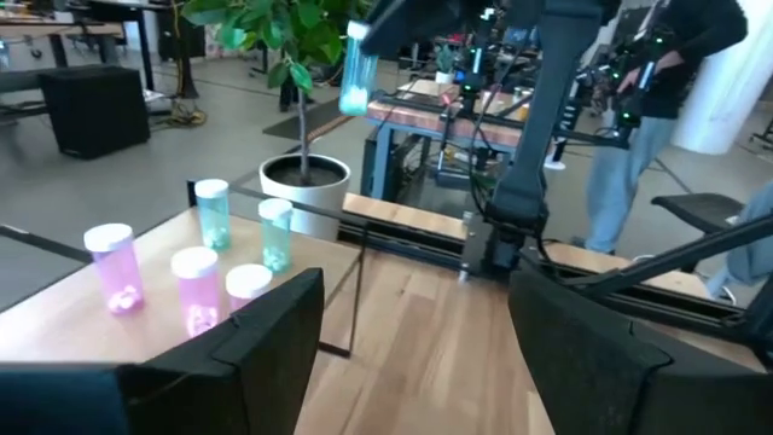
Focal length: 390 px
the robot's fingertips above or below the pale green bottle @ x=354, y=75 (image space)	below
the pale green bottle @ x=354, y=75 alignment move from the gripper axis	2 inches to the left / 2 inches up
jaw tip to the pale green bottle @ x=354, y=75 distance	10 inches
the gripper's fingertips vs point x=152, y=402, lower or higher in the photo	higher
